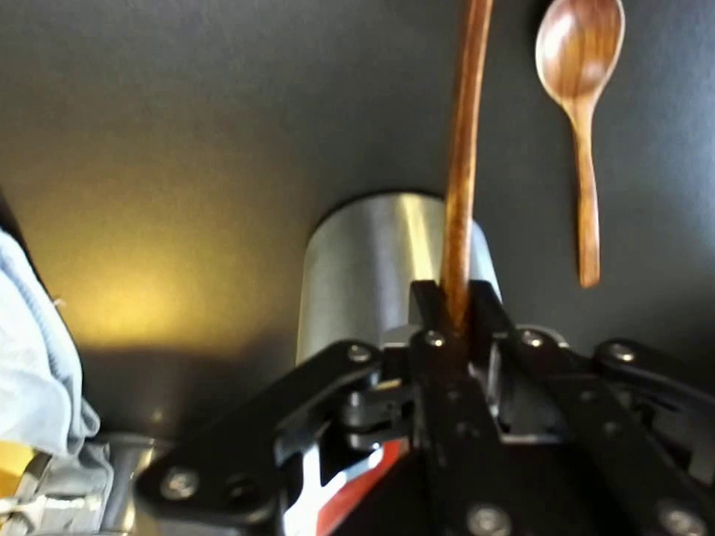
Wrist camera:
Which has the larger distance to the camera, the short spoon at (579,83) or point (290,161)?
A. the short spoon at (579,83) B. point (290,161)
=> B.
Which has the larger distance to the camera, point (663,346) or point (365,423)?
A. point (365,423) B. point (663,346)
=> B.
Which has the larger distance to the camera, point (227,512) or point (310,205)?
A. point (227,512) B. point (310,205)
=> B.
